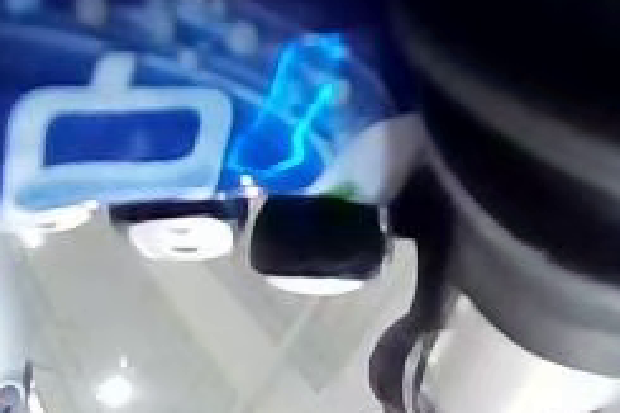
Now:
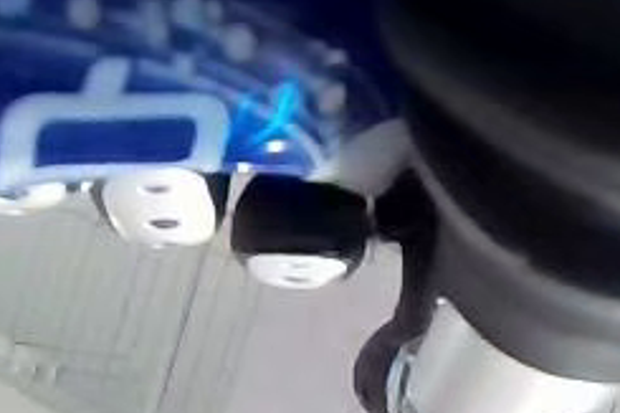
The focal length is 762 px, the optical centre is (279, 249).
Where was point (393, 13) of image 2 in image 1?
on the gripper
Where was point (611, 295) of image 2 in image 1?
on the gripper
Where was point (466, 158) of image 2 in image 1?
on the gripper
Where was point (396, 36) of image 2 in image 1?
on the gripper
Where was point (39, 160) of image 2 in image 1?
on the gripper
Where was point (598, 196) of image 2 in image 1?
on the gripper
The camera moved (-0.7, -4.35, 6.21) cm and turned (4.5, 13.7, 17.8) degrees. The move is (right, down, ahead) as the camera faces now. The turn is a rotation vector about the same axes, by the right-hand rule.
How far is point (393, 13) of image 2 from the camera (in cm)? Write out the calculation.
Match in image 1: it moves with the camera, so can't triangulate
Depth ≈ 7.7 cm
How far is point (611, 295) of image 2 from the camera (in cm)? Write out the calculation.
Match in image 1: it moves with the camera, so can't triangulate
Depth ≈ 7.8 cm
